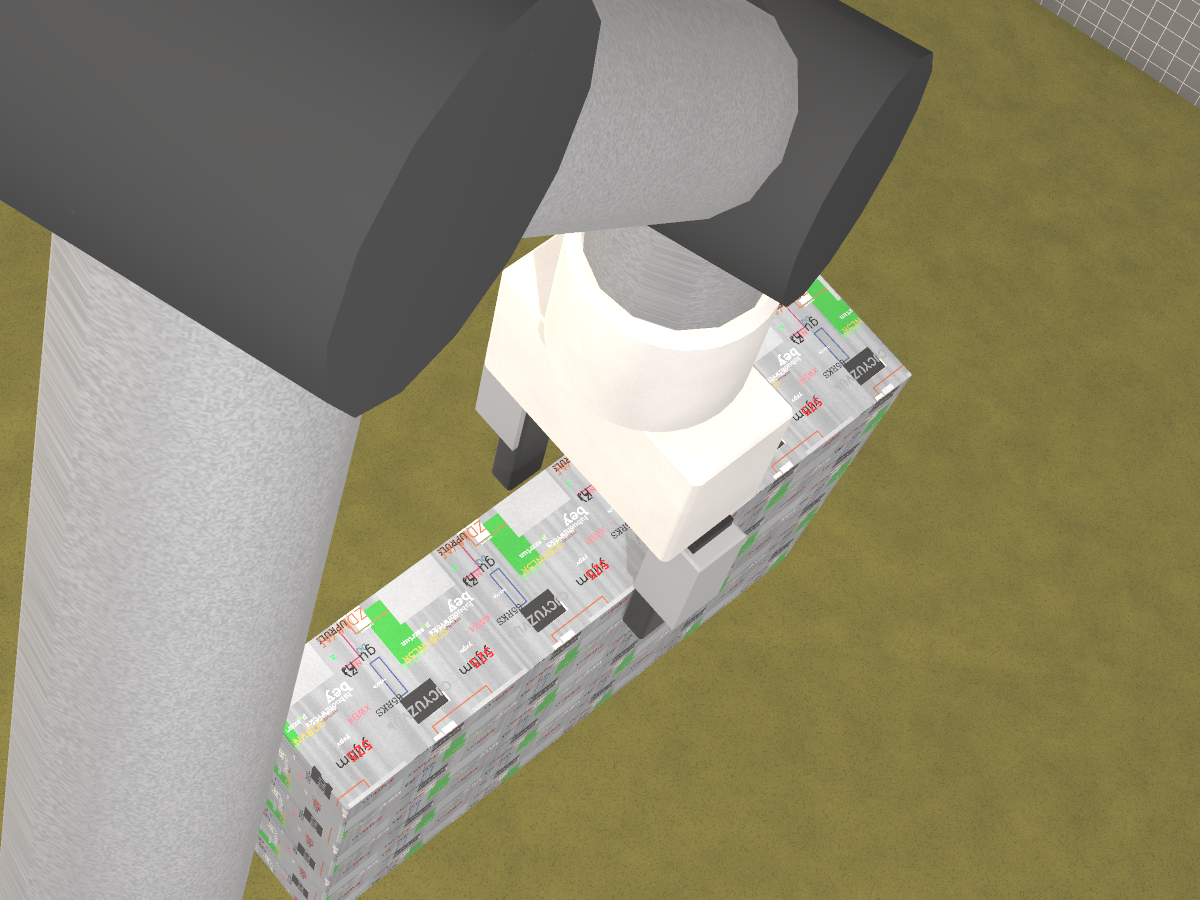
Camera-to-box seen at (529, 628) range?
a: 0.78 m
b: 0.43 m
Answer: a: 0.78 m
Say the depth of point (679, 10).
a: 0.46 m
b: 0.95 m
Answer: a: 0.46 m
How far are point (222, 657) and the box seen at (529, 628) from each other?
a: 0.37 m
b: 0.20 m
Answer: a: 0.37 m
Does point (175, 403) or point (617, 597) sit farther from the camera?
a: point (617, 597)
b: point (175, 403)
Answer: a: point (617, 597)
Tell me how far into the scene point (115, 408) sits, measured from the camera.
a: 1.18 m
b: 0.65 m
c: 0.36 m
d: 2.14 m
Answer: c: 0.36 m
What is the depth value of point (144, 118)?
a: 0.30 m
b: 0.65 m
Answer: a: 0.30 m
